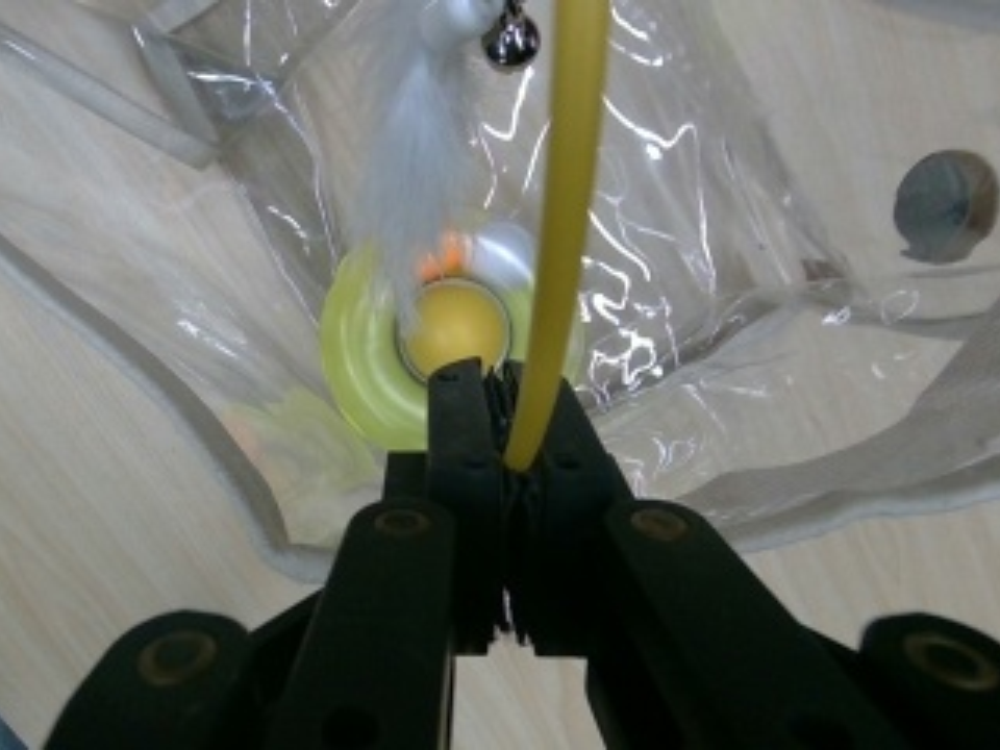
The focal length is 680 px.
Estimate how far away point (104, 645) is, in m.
0.364
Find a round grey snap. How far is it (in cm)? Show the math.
Position in the image: (945, 201)
Endpoints: (946, 151), (946, 264)
Span in pixels = 264 - 151 = 113 px
Real span ≈ 5.1 cm
Depth = focal length · real span / span in pixels = 680 · 5.1 / 113 = 30.7 cm
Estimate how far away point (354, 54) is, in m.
0.274
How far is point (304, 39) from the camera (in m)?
0.273
